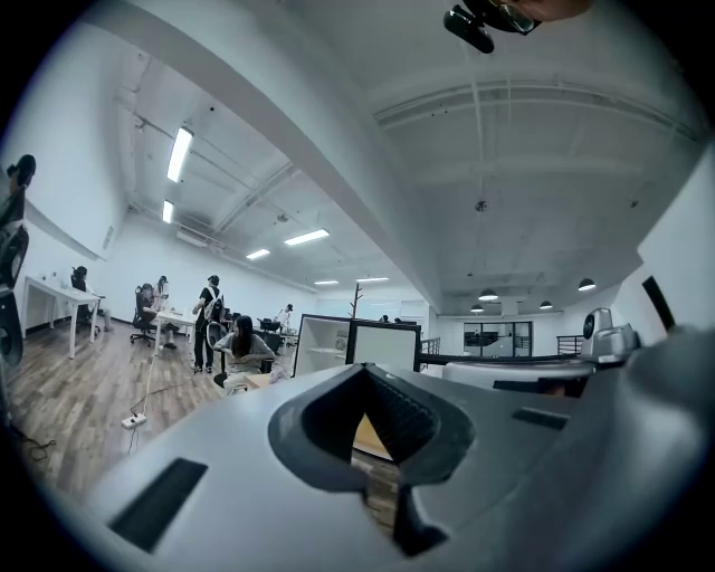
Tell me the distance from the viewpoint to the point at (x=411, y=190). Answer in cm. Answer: 258.5cm
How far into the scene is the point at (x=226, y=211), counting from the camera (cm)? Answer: 328.6cm
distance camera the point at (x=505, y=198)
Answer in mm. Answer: 2252mm
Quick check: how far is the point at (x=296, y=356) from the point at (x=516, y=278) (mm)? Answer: 7386mm
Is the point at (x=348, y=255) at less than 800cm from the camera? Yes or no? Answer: yes
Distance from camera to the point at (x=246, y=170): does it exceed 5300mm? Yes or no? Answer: no
